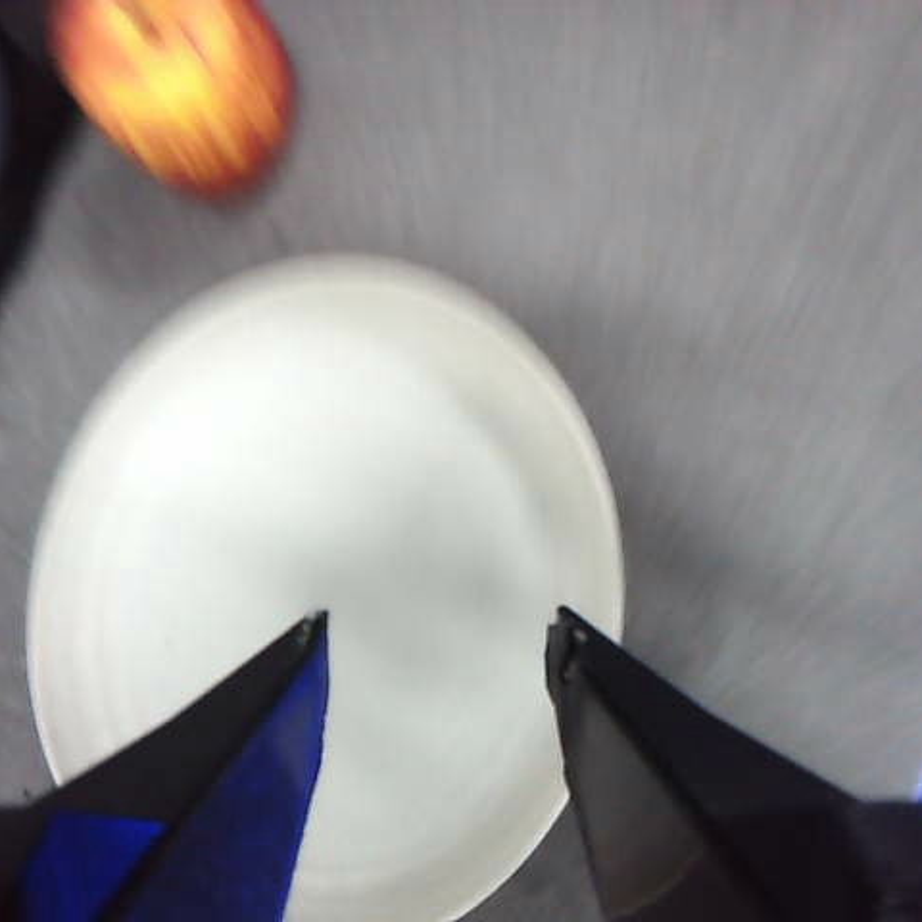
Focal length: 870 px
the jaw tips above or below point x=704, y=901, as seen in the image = above
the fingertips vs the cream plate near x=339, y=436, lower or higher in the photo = lower
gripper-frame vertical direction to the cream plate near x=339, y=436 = down
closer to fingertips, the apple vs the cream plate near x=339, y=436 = cream plate
